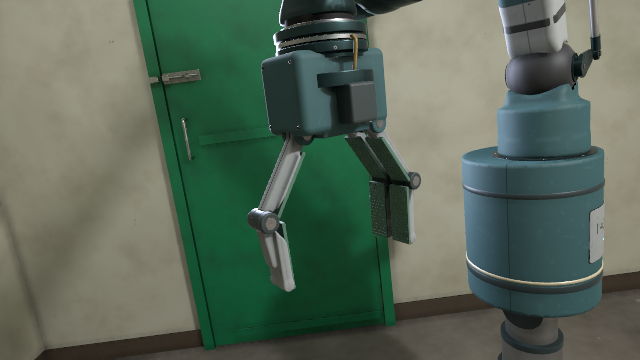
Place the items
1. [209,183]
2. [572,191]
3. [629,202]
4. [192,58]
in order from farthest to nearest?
[629,202]
[209,183]
[192,58]
[572,191]

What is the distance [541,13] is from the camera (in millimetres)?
746

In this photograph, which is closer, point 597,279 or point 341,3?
point 341,3

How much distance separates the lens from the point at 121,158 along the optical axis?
5.821 feet

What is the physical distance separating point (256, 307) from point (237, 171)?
67.4cm

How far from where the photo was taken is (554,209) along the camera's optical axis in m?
0.788

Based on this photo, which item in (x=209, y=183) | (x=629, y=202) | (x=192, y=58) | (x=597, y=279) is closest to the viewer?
(x=597, y=279)

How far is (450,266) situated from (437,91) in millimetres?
853

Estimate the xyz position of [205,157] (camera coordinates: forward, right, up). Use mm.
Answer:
(1746, -512, 101)

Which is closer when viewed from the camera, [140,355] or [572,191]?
[572,191]

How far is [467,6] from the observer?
1696 millimetres

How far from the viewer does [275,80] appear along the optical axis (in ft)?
1.173

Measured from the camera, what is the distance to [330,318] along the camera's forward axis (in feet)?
6.264

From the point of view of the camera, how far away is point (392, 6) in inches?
16.46

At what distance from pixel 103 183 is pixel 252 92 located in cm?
81.2

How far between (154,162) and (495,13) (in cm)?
165.7

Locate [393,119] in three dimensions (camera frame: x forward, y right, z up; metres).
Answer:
(1.780, 0.335, 0.276)

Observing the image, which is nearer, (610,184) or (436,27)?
(436,27)

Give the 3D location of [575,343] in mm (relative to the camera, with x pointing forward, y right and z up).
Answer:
(1641, 1075, -688)

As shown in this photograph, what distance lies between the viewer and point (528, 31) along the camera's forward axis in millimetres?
778

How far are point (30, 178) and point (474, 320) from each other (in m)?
2.181

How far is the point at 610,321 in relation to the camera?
5.752 feet

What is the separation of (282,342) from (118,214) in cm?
99.2
